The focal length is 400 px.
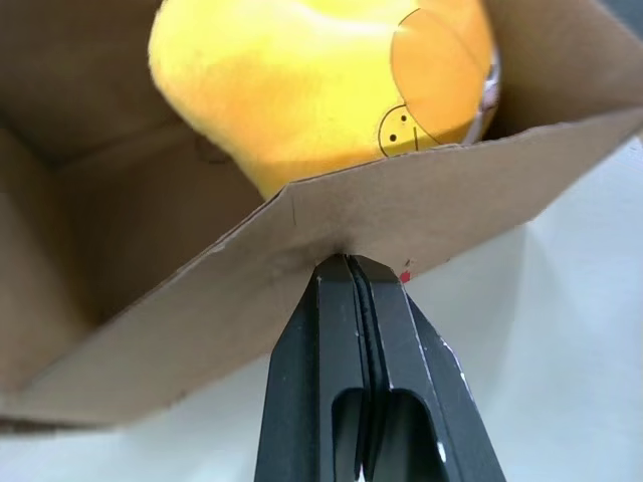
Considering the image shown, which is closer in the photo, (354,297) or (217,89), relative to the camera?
(354,297)

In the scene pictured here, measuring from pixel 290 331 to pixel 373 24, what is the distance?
0.09m

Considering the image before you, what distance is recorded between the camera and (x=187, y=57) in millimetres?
111

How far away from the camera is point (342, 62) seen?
11.0 centimetres

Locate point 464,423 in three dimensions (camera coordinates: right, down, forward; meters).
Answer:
(0.021, 0.027, 0.058)

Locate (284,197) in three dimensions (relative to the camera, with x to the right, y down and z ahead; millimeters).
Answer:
(-6, -7, 66)

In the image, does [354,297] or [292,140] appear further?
[292,140]

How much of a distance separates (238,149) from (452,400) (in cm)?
8.6

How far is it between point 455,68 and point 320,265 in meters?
0.07

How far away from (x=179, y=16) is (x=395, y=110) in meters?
0.07

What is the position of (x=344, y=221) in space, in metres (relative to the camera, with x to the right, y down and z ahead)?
(0.005, -0.005, 0.087)

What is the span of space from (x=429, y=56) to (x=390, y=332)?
86 millimetres

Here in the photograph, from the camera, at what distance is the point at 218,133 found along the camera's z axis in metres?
0.12

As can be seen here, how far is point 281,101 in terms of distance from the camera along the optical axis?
0.11 meters

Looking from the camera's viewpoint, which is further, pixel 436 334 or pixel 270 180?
pixel 270 180

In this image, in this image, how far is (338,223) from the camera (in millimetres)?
85

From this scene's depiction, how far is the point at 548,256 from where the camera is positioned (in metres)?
0.18

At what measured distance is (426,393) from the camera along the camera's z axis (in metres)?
0.06

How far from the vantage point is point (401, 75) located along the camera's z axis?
0.11m

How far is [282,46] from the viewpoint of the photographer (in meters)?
0.11

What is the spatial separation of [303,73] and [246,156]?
2.8 centimetres
